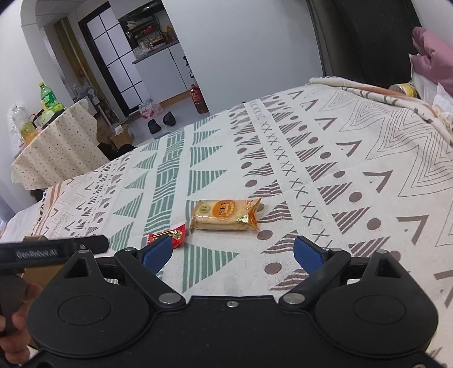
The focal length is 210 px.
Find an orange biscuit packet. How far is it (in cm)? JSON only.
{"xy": [209, 215], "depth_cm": 26.6}
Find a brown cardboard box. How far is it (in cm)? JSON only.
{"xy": [126, 137], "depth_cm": 188.4}
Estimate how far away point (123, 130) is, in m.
1.908
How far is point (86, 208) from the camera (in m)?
0.474
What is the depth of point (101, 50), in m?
2.236
